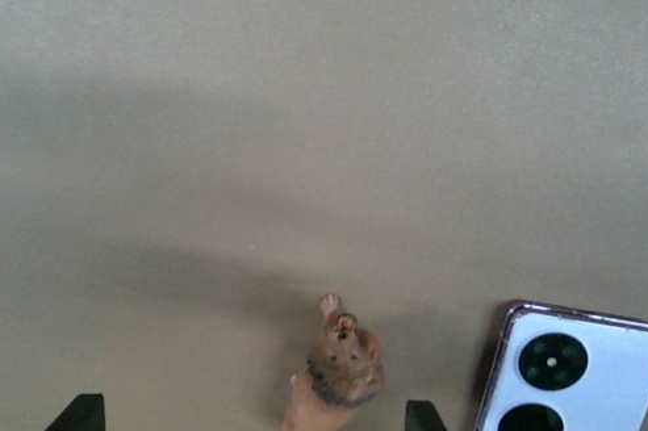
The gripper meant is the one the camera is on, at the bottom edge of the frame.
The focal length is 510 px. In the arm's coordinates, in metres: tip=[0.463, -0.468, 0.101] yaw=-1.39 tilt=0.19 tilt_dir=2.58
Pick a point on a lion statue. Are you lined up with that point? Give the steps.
Lion statue: pixel (330, 393)
Where the gripper would land: (295, 306)
Offset right in the image: about 0.021 m
Offset up in the image: about -0.011 m
Image right, in the arm's axes = (cos(yaw), sin(yaw)) = (cos(-1.39), sin(-1.39)) = (0.180, -0.984)
Image up, in the arm's axes = (-sin(yaw), cos(yaw)) = (0.984, 0.180)
Move = offset right * image right + offset up * image up = 0.021 * (0.180, -0.984) + (-0.011) * (0.984, 0.180) = (-0.007, -0.023) m
New position = tip + move = (0.463, -0.468) + (-0.007, -0.023) = (0.456, -0.491) m
Length of the move = sqrt((-0.007)^2 + (-0.023)^2) = 0.024 m
Lined up (within 0.02 m)? 0.024 >= 0.02, so no
